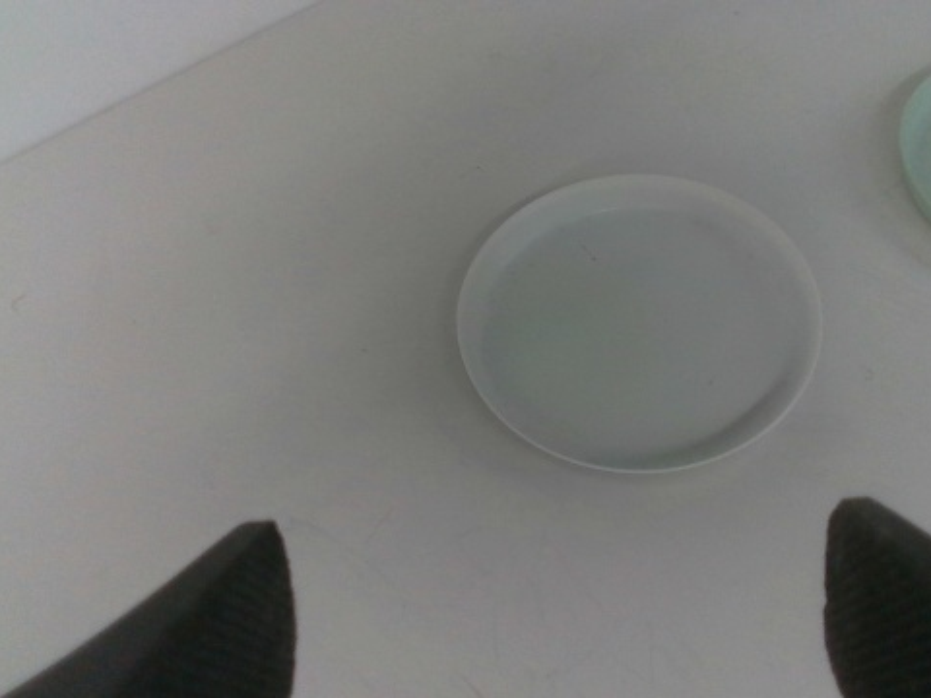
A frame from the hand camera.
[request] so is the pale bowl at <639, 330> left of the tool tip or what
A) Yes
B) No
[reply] B
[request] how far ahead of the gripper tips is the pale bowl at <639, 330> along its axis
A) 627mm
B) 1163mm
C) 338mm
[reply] C
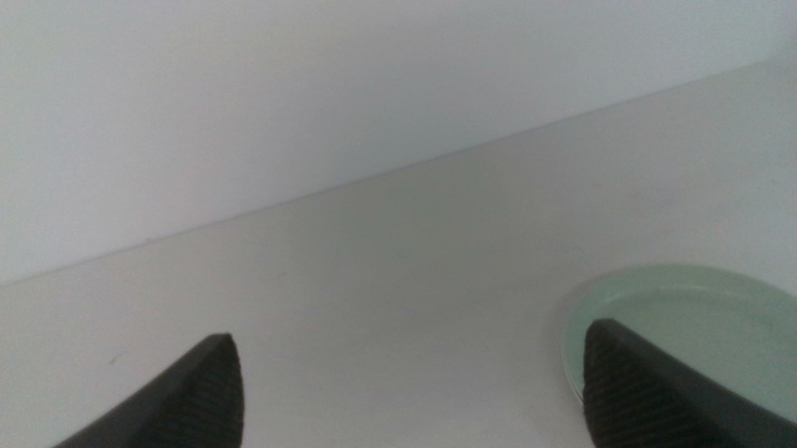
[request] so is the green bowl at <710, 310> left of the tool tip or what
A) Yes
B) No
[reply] B
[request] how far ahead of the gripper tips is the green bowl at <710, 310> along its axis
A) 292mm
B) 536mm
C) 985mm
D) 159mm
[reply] A
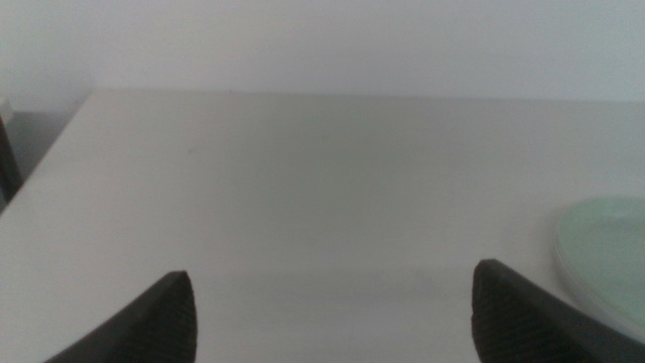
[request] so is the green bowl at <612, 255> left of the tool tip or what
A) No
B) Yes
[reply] A
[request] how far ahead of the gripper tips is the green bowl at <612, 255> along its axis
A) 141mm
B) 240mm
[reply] B
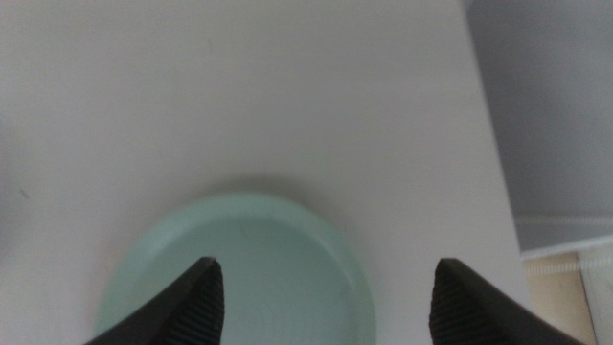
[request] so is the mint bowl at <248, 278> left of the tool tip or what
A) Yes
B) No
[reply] A
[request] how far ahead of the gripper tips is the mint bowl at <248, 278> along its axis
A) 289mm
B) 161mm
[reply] B
